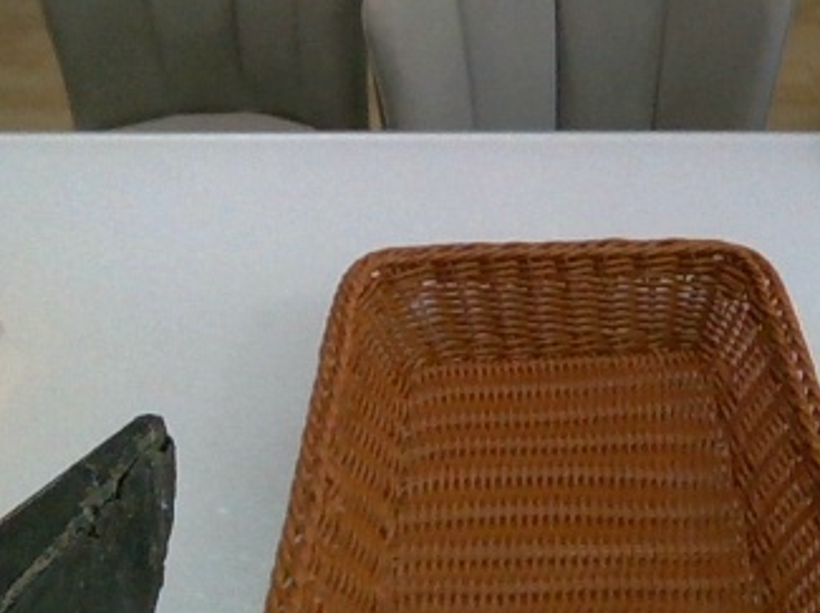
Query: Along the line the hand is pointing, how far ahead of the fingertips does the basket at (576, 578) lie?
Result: 24 cm
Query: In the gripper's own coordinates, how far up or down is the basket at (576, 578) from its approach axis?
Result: Down: 31 cm
